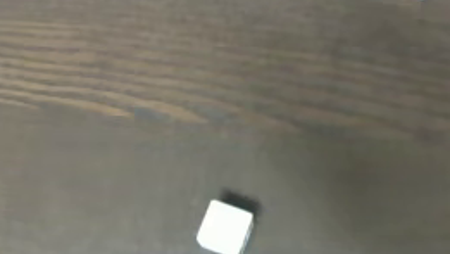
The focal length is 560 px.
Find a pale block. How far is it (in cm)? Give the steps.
Pixel: (228, 222)
Edge pixels: (203, 221), (249, 238)
Apparent span = sqrt((249 - 203)^2 + (238 - 221)^2) = 49 px
Actual span: about 3.3 cm
Depth = focal length * actual span / apparent span = 560 * 3.3 / 49 = 37.7 cm
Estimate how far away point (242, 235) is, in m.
0.38
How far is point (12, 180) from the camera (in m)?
0.43
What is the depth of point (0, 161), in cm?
43.9
